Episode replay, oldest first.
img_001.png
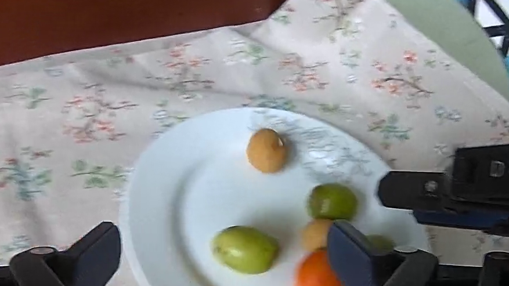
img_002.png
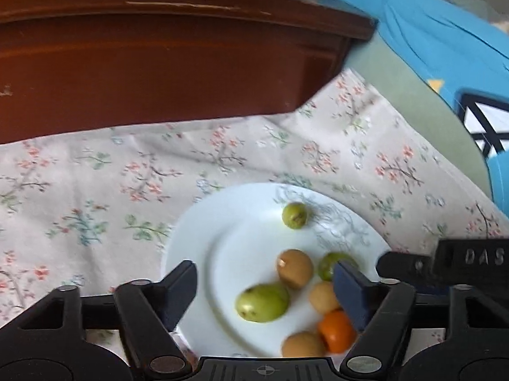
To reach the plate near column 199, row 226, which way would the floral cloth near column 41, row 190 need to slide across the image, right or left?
Right.
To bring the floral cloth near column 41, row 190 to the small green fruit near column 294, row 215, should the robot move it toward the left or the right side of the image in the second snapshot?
Right.
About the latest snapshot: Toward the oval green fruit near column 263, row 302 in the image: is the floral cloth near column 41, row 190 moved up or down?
Down.
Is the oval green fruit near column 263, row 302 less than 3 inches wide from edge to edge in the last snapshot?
Yes.
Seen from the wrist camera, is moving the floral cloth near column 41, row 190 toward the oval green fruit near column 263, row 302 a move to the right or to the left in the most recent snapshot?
Right.
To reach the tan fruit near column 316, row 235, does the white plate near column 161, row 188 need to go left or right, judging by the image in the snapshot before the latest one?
Right.
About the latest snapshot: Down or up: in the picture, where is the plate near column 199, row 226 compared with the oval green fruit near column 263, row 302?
Up.
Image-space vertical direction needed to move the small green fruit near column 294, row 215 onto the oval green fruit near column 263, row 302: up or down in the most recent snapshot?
Down.
